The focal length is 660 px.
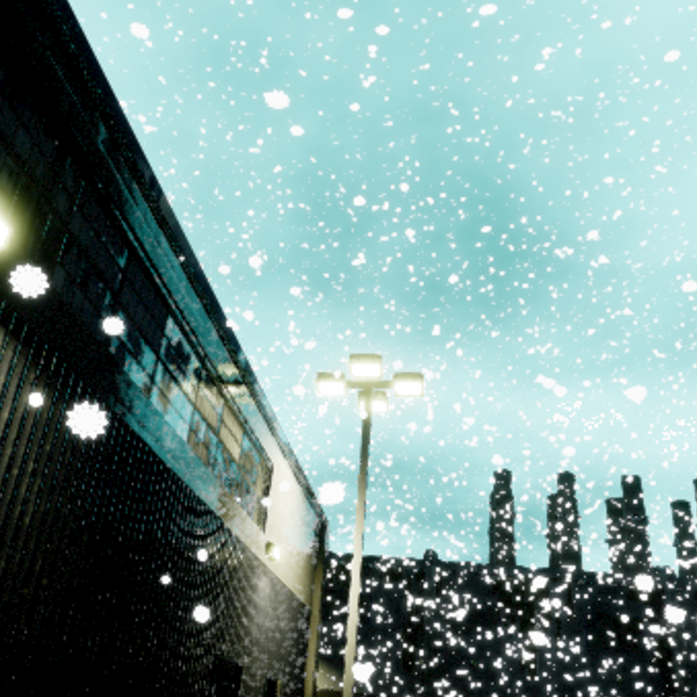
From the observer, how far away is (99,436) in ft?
20.9

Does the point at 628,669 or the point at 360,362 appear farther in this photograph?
the point at 628,669

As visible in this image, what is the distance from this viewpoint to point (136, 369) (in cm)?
759

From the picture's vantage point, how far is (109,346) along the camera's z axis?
6.95m

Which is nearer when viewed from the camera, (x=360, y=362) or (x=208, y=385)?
(x=208, y=385)

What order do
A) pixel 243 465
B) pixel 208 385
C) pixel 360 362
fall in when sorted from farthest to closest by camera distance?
pixel 360 362 > pixel 243 465 > pixel 208 385

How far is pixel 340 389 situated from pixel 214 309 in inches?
256

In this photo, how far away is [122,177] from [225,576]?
644 cm

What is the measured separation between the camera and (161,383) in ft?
27.2

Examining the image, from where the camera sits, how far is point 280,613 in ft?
45.8

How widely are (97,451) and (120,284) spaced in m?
1.98

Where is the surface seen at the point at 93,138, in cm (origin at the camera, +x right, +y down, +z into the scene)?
(-258, -207, 647)

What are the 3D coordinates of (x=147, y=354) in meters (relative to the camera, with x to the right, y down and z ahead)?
(-2.53, 0.09, 7.88)

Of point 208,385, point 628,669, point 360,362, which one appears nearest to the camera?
point 208,385

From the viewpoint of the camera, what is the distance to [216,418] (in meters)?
10.4

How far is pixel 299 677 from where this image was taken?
1583cm

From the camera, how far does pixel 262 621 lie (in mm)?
12448

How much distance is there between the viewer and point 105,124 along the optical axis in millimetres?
6693

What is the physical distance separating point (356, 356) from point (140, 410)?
302 inches

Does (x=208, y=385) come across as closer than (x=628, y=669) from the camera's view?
Yes

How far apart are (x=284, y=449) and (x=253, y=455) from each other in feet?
5.39

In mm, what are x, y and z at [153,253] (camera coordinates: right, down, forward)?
(-2398, -1120, 7798)

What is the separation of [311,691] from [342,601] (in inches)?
1543
